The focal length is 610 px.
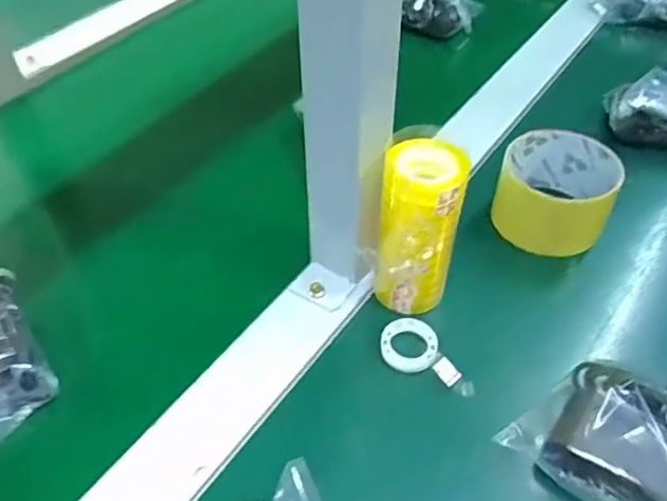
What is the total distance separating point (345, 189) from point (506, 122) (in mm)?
267

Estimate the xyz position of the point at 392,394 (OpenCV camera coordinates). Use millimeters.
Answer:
(48, 119, 505)

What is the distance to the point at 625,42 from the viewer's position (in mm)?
684

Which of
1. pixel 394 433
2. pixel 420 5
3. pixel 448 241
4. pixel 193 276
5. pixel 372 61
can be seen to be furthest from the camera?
pixel 420 5

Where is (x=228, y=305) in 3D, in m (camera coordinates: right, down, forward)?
(-0.100, 0.053, 0.574)

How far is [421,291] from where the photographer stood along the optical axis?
404 millimetres

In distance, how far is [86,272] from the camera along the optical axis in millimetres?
586

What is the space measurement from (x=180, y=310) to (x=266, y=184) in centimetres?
14.8

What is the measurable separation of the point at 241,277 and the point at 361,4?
325mm

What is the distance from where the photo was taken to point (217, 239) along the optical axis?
57.8 cm

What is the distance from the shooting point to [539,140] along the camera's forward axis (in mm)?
471

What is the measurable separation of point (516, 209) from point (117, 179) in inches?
14.80

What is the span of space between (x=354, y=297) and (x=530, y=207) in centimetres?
14.5

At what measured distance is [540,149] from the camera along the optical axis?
0.476 metres

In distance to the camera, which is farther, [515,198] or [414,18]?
[414,18]

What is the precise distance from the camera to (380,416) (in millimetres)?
510

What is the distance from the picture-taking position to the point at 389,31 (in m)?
0.320

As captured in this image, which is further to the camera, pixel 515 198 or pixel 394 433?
pixel 394 433

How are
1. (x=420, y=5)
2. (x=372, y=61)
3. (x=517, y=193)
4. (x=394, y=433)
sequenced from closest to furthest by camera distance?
(x=372, y=61)
(x=517, y=193)
(x=394, y=433)
(x=420, y=5)

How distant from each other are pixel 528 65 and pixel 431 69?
103mm

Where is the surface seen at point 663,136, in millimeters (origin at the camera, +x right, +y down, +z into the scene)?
(283, -97, 532)

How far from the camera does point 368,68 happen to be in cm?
31.9

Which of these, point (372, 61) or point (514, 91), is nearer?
point (372, 61)
